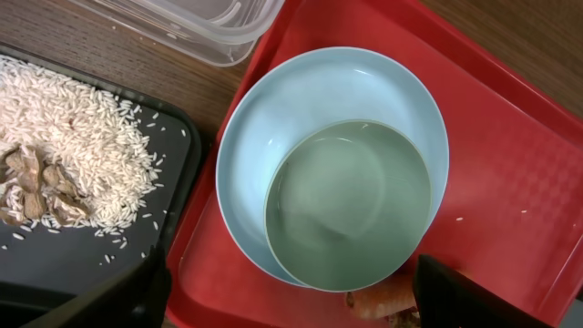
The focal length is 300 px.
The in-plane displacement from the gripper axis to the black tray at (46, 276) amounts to 17.5 cm left and 9.1 cm down.
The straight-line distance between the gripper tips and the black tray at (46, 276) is 21.3 cm.
